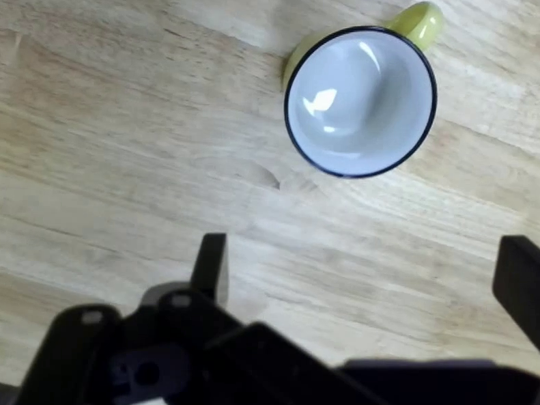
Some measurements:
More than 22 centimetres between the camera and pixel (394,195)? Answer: Yes
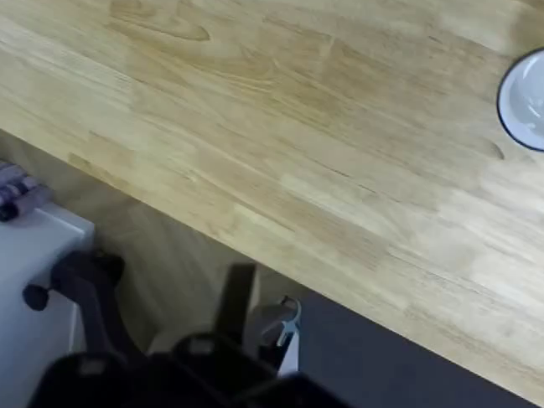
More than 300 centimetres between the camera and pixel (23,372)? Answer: No
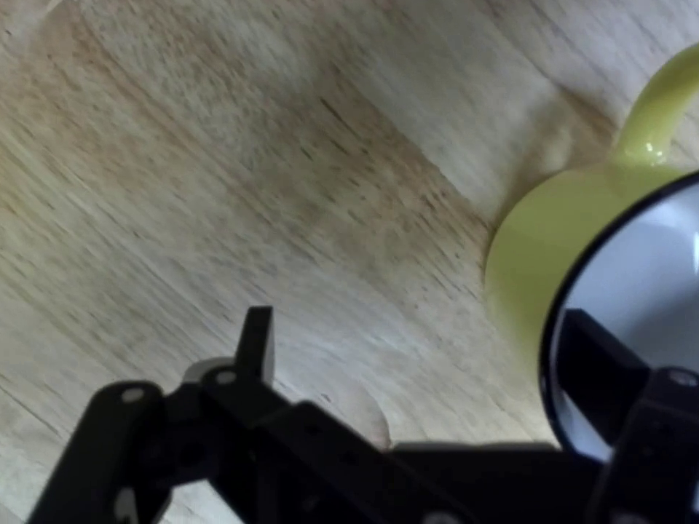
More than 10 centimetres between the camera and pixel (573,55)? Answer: Yes
